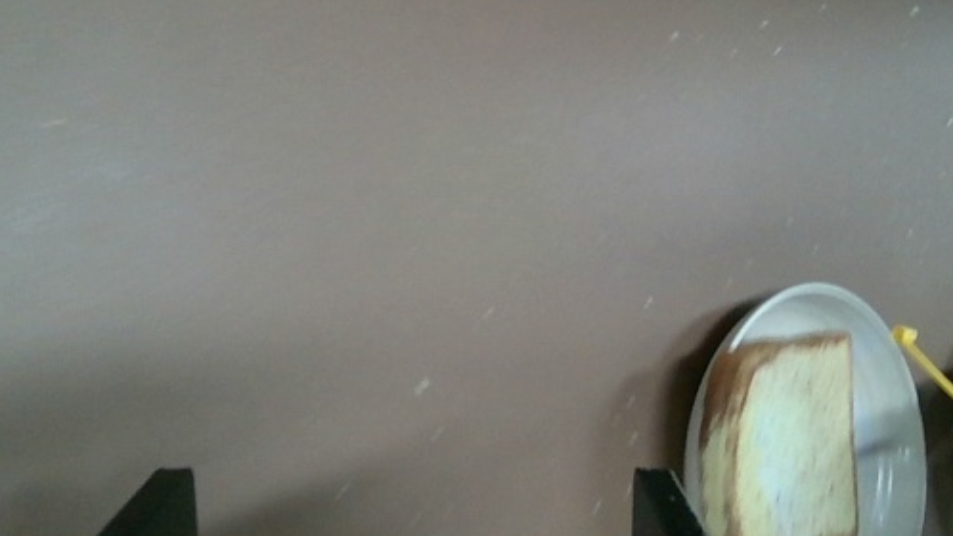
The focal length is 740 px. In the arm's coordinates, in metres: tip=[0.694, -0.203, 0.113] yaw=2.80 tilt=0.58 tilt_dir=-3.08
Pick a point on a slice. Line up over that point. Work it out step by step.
Slice: at (777, 462)
Going straight down, the gripper lands at: (257, 413)
Gap right in the picture ~ 0.249 m
Gap up in the picture ~ -0.042 m
Picture right, in the arm's axes = (cos(yaw), sin(yaw)) = (cos(2.80), sin(2.80)) = (-0.942, 0.335)
Picture up, in the arm's axes = (-sin(yaw), cos(yaw)) = (-0.335, -0.942)
Move = gap right * picture right + gap up * picture up = 0.249 * (-0.942, 0.335) + (-0.042) * (-0.335, -0.942) = (-0.220, 0.123) m
New position = tip + move = (0.694, -0.203) + (-0.220, 0.123) = (0.474, -0.080) m
Length of the move = sqrt((-0.220)**2 + 0.123**2) = 0.252 m
Lined up before the move (within 0.02 m)? 0.252 >= 0.02, so no
